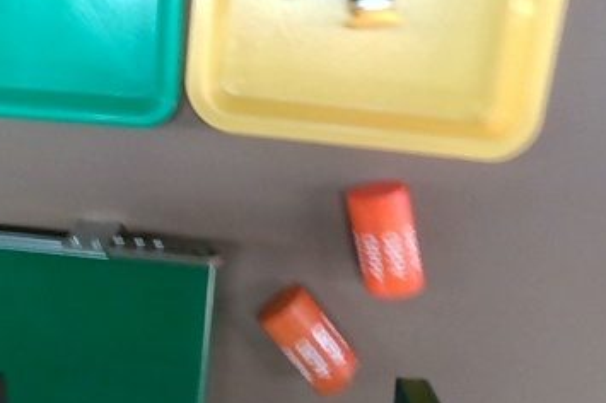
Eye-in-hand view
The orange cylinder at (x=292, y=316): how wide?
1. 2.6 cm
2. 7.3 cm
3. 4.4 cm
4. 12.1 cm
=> 3
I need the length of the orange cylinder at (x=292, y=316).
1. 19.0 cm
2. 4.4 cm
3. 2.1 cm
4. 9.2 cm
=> 4
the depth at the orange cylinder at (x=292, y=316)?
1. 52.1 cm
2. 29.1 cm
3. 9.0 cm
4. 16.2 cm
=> 1
